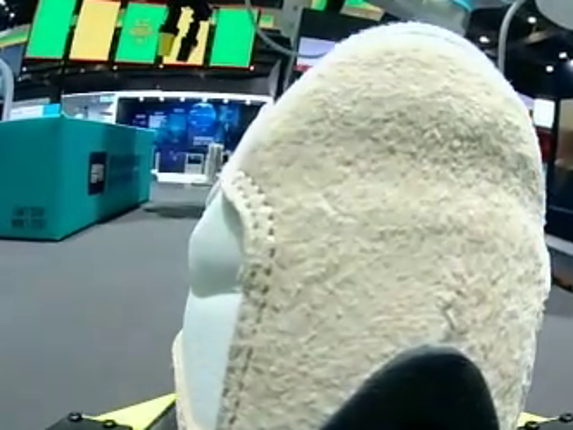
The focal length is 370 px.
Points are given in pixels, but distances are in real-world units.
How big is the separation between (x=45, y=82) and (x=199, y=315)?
7.002 m

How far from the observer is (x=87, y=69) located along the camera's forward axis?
5303 millimetres

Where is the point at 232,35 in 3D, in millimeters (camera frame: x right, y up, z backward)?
(-1064, 3298, -6083)

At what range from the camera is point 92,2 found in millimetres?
4820

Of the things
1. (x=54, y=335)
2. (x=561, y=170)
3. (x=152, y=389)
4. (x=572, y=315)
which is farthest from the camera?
(x=561, y=170)

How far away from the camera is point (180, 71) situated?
232.82 inches

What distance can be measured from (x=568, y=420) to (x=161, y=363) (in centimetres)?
17.1

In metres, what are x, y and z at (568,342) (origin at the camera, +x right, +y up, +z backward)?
(0.216, -0.092, -0.207)

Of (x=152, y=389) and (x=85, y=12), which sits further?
(x=85, y=12)

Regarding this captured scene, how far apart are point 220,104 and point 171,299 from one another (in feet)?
21.285

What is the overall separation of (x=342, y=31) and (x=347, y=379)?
2458 millimetres

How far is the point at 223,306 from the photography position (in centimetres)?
5.6

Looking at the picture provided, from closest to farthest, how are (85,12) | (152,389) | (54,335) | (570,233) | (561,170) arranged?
(152,389) → (54,335) → (570,233) → (561,170) → (85,12)

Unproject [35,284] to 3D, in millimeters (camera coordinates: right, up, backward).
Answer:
(-205, -45, -240)

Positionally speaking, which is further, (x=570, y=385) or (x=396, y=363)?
(x=570, y=385)

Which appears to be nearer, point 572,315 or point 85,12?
point 572,315

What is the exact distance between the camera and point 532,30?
4833 mm

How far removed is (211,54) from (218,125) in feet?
4.365

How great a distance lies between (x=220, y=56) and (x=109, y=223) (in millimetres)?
6392

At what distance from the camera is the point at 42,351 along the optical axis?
0.508ft

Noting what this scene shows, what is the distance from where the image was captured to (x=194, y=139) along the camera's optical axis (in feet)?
20.591

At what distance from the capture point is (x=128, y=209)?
598mm

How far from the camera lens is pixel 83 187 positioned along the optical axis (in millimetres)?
422
